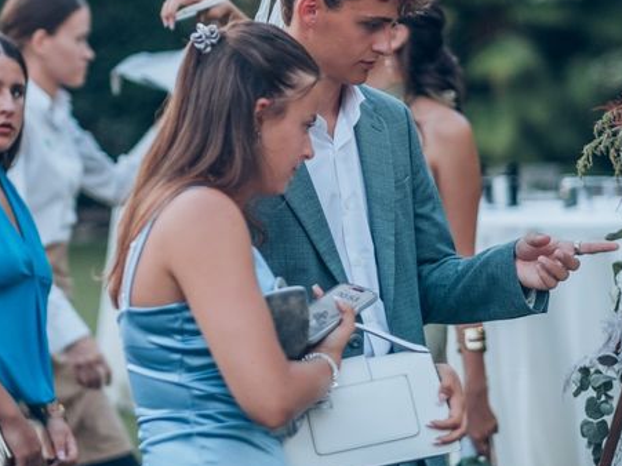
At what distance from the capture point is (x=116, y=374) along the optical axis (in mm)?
14509

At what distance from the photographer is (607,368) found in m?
5.74

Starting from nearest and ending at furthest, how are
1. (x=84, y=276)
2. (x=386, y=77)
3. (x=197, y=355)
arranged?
(x=197, y=355)
(x=386, y=77)
(x=84, y=276)

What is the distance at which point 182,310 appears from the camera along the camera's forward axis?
13.8 ft

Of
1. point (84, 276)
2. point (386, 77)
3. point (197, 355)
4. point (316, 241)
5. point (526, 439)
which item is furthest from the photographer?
point (84, 276)

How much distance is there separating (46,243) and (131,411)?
602cm

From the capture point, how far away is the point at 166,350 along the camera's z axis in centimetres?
426

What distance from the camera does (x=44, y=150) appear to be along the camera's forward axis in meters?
8.33

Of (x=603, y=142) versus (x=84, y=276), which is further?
(x=84, y=276)

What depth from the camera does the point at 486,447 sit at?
770 cm

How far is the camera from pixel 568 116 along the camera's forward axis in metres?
30.3

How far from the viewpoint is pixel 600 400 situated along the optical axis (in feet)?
19.1

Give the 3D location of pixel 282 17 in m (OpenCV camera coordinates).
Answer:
(-0.07, -0.49, 5.45)

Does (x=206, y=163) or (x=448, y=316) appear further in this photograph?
(x=448, y=316)

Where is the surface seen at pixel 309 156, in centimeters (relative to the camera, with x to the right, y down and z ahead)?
(0, -14, 451)

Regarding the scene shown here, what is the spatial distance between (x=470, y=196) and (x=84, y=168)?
2.88 meters

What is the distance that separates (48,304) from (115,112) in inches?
909

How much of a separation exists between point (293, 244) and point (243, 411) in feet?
2.97

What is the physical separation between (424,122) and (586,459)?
1972 mm

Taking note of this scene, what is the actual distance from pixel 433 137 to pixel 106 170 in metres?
2.73

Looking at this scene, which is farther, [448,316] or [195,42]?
[448,316]

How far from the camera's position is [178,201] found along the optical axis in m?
4.19

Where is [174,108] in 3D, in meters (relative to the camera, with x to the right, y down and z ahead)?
(-0.26, -0.23, 4.49)
